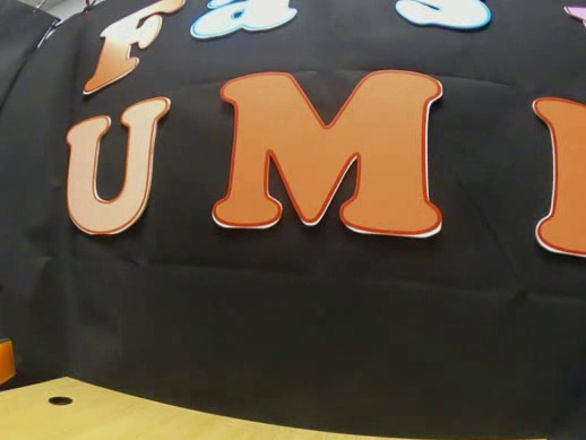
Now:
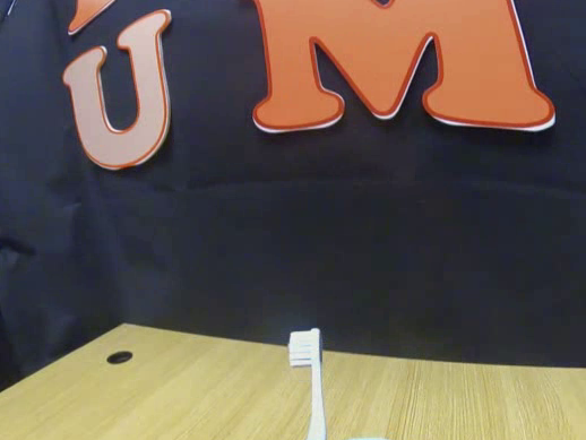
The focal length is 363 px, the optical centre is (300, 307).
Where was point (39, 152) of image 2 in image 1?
[34, 205]
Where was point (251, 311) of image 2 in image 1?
[184, 380]
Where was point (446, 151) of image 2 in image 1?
[353, 252]
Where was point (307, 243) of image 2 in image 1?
[237, 321]
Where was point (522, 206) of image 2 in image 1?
[411, 294]
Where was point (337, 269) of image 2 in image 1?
[259, 345]
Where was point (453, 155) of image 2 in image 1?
[358, 256]
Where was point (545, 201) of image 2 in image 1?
[432, 290]
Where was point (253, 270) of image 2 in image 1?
[190, 341]
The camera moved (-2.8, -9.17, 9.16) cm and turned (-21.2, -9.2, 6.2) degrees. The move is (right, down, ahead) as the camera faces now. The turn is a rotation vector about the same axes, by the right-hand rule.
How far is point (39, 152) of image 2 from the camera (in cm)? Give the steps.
Match in image 1: (34, 205)
Lens distortion: too large to triangulate
Depth by eye ≈ 57.6 cm
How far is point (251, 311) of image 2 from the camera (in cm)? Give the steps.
Match in image 1: (184, 380)
Lens distortion: too large to triangulate
Depth by eye ≈ 62.6 cm
